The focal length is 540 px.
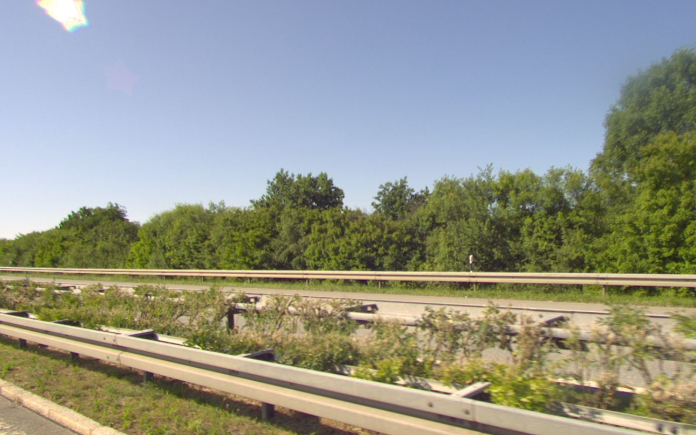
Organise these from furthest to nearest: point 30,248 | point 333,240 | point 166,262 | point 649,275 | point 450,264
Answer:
1. point 30,248
2. point 166,262
3. point 333,240
4. point 450,264
5. point 649,275

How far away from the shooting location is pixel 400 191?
44.0 m

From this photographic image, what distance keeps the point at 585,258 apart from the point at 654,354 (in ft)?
50.8

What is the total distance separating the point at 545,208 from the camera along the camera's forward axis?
1856cm

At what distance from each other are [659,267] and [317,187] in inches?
1333

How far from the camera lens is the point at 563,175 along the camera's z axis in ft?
61.7

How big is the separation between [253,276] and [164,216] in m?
14.7

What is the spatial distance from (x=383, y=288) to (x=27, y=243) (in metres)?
51.8

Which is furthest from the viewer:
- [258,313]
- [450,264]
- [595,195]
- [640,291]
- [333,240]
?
[333,240]

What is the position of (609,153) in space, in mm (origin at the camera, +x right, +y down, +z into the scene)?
(15019, -3539, 30913)

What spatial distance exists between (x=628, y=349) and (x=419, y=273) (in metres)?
19.2

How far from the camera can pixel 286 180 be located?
48.4 m

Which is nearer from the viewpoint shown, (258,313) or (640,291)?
(258,313)

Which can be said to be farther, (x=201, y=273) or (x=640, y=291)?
(x=201, y=273)

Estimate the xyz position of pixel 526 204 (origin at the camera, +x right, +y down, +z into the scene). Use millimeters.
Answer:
(6450, -441, 19305)

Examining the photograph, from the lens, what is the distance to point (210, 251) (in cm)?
3160

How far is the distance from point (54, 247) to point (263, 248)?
34.6 meters

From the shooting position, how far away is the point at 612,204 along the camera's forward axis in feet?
59.9

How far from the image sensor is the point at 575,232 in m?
17.9

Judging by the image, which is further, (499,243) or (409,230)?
(409,230)

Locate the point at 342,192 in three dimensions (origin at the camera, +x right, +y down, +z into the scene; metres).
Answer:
(-0.47, -2.12, 47.10)

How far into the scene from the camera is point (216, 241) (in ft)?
103

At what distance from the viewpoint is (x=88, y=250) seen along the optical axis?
146ft
